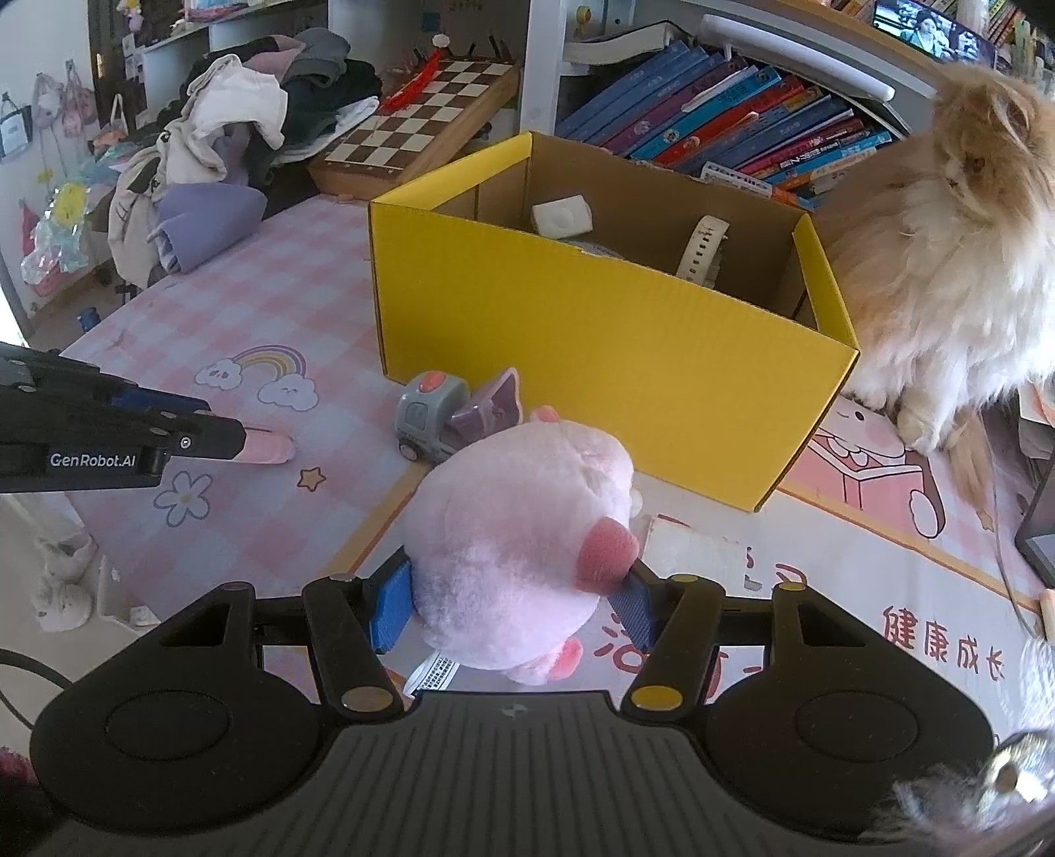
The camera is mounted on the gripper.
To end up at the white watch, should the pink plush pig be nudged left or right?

right

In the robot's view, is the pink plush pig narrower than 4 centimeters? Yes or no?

No.

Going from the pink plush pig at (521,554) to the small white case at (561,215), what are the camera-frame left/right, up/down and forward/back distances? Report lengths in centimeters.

right: 3.6, up: 19.3, forward: 22.3

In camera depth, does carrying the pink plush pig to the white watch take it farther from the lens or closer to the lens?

farther

